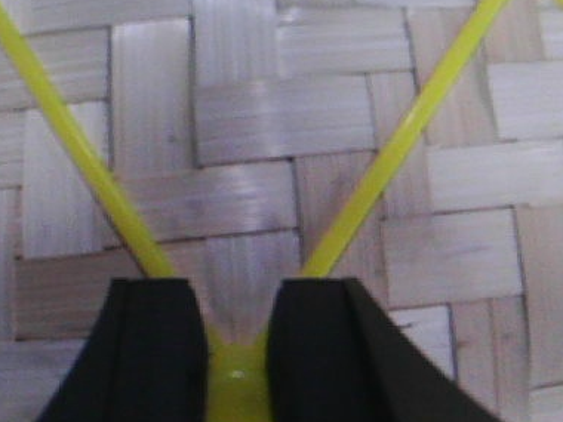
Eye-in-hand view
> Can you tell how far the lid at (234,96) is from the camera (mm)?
143 millimetres
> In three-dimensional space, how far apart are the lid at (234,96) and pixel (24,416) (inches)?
2.8 inches
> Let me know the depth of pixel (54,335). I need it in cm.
13.5 centimetres
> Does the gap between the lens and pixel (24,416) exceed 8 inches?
No
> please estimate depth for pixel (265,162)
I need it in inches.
5.6 inches
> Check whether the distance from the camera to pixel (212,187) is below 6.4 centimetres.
No
